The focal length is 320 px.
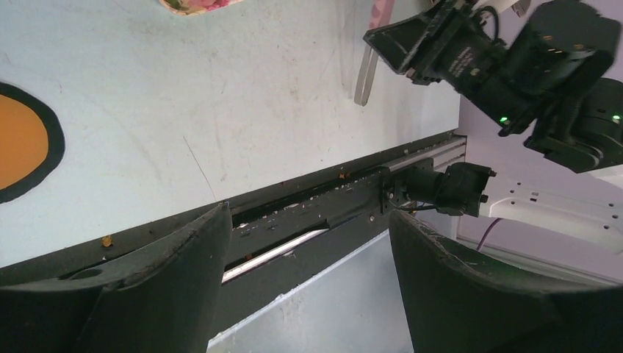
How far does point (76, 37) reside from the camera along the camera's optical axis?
230 millimetres

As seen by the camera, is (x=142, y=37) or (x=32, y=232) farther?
(x=142, y=37)

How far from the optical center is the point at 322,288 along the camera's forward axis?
19.23 inches

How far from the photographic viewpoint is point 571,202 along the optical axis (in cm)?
44.6

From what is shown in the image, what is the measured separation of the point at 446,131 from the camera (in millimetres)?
769

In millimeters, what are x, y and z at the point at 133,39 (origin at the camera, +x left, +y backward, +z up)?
(148, -257, 113)

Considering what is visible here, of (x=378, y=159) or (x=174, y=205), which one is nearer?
(x=174, y=205)

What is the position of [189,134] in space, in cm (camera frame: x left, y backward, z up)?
(12.0, -30.3, 4.1)

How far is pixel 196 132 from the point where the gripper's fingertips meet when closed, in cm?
20.3

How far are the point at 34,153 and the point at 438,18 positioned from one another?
0.375 metres

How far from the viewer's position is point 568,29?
23.8cm

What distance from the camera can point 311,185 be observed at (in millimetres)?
453

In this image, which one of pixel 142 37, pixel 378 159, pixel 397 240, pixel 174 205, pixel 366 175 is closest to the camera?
pixel 397 240

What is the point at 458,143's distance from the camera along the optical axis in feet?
2.607

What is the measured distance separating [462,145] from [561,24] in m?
0.615

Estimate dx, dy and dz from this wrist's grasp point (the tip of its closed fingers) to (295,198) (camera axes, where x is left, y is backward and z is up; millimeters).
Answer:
(22, -278, -11)

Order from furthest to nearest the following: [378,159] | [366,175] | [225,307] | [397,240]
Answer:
[378,159], [366,175], [225,307], [397,240]

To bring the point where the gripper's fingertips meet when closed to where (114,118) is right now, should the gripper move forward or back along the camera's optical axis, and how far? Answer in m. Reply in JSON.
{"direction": "forward", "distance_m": 0.106}

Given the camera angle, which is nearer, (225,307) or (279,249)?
(225,307)

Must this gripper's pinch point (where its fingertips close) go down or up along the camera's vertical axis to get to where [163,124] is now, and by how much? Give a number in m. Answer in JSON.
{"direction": "up", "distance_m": 0.065}

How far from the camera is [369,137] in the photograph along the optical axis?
520 millimetres

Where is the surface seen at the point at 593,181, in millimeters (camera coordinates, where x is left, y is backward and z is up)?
(-599, -669, -8)

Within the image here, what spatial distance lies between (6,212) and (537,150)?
17.80 inches

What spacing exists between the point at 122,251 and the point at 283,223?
7.27 inches

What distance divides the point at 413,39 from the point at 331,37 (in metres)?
0.115

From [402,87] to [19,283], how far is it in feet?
1.846

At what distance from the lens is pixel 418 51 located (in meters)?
0.351
